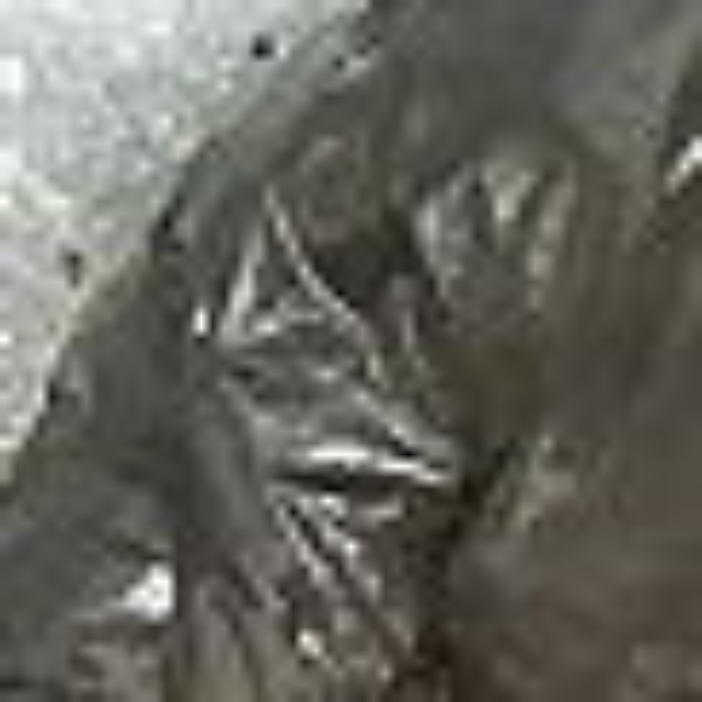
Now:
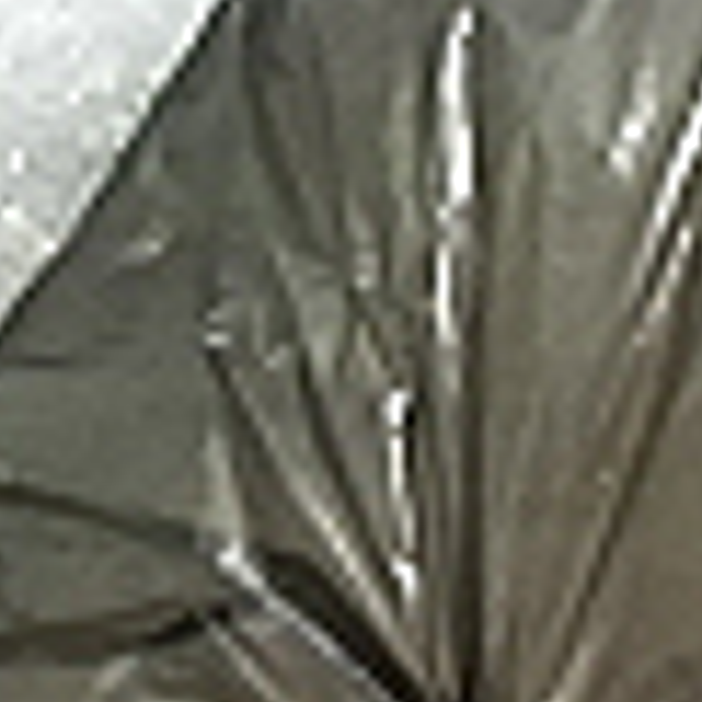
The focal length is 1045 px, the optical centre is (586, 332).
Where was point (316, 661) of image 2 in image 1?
out of view
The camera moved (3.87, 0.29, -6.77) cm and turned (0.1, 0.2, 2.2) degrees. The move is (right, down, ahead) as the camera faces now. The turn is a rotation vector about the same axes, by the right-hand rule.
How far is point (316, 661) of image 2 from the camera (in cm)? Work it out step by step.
Same point in image 1: out of view, so can't triangulate
Depth by eye ~ 13.0 cm
